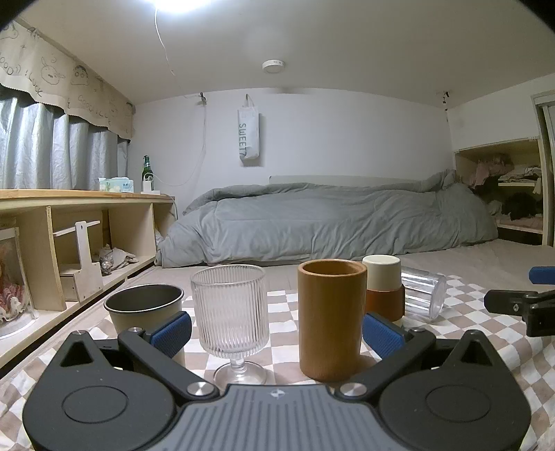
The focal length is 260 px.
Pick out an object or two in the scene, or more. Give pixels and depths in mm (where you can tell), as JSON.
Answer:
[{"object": "ribbed glass goblet", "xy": [229, 305]}, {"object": "matt wood-toned cylinder cup", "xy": [331, 319], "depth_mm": 235}]

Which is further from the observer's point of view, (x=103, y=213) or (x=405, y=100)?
(x=405, y=100)

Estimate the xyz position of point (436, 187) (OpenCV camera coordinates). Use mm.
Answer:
(1086, -440, 1477)

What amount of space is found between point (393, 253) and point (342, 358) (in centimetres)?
101.2

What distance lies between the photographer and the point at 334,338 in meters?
0.238

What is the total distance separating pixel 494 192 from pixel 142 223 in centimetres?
216.4

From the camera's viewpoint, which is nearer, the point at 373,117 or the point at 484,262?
the point at 484,262

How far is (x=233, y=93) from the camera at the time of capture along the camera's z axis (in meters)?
1.329

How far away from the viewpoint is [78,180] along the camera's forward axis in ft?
2.873

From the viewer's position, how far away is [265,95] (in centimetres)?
134.8

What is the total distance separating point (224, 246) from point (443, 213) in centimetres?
122.9

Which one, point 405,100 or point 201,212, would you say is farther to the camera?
point 405,100

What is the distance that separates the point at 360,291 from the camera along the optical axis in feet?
0.771

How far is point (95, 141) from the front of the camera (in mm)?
978

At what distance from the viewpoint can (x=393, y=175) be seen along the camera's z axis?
1.499 m

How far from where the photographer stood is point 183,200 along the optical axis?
1.416 m

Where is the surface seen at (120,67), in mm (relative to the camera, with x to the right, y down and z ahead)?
(-746, -885, 829)

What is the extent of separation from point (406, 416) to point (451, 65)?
156.2 cm
